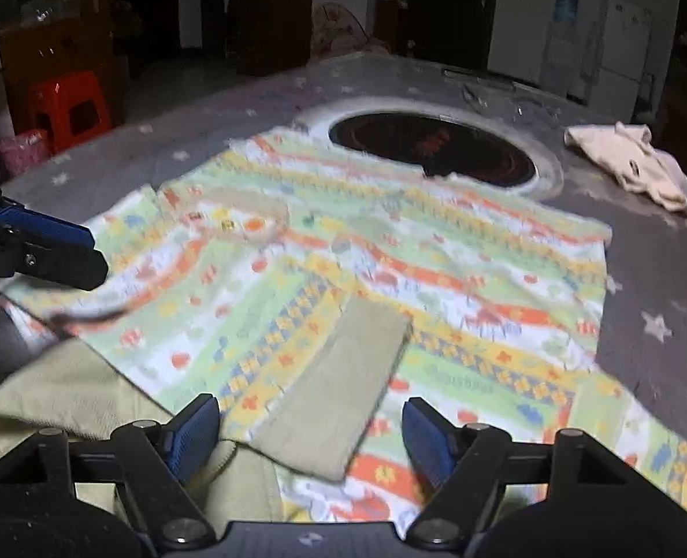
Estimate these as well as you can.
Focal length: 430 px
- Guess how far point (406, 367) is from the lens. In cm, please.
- 19.6 centimeters
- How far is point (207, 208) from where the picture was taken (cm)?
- 29.4 centimeters
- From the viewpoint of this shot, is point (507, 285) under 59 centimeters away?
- yes
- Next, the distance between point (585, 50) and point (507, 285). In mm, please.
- 4778 millimeters
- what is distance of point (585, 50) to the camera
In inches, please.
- 139.2 inches
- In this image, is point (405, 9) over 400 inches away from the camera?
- no
